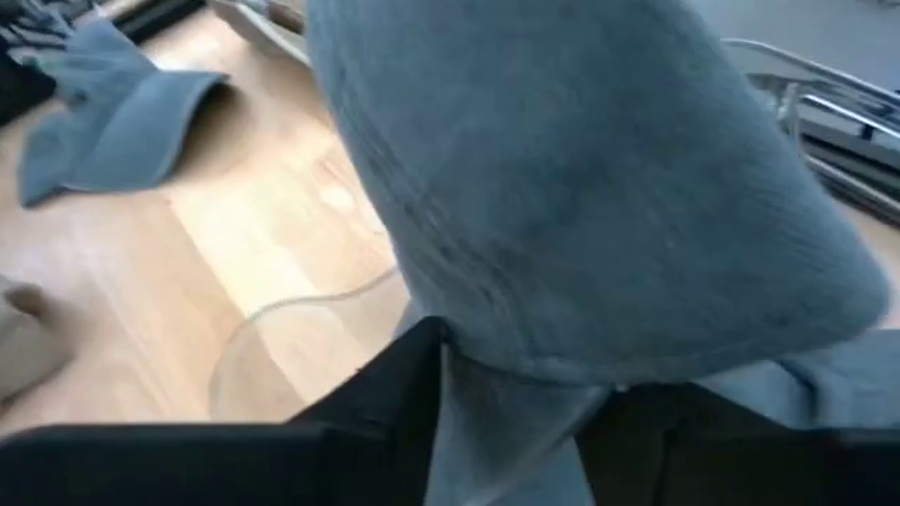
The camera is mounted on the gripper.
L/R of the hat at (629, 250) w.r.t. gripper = Right
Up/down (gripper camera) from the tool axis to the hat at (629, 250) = Up
